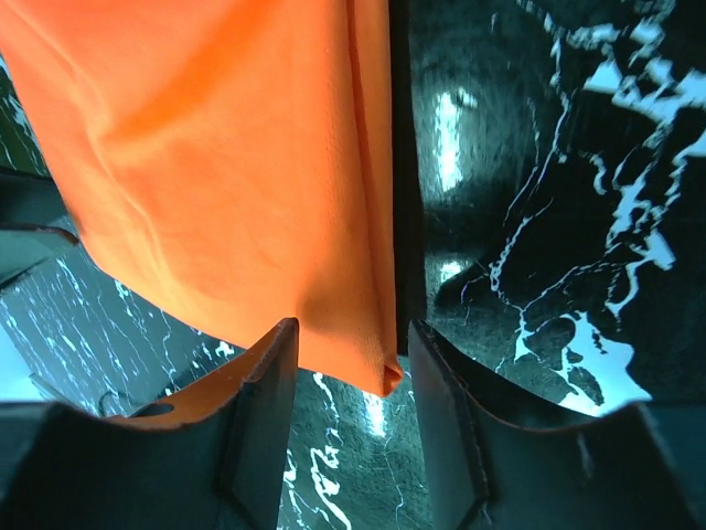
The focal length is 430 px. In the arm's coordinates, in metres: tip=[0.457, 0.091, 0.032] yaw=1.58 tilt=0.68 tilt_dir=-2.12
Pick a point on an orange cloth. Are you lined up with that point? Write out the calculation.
Orange cloth: pixel (214, 133)
Going straight down, the gripper lands at: (364, 314)
Gap right in the picture ≈ -0.069 m
Gap up in the picture ≈ 0.055 m
Picture right, in the arm's axes = (cos(yaw), sin(yaw)) = (cos(1.58), sin(1.58)) = (-0.009, 1.000)
Picture up, in the arm's axes = (-sin(yaw), cos(yaw)) = (-1.000, -0.009)
Move = gap right × picture right + gap up × picture up = -0.069 × (-0.009, 1.000) + 0.055 × (-1.000, -0.009) = (-0.054, -0.069) m
Goal = tip + move = (0.457, 0.091) + (-0.054, -0.069) = (0.403, 0.022) m
Length of the move = √((-0.054)² + (-0.069)²) = 0.088 m
Lined up (within 0.02 m)? 0.088 ≥ 0.02, so no
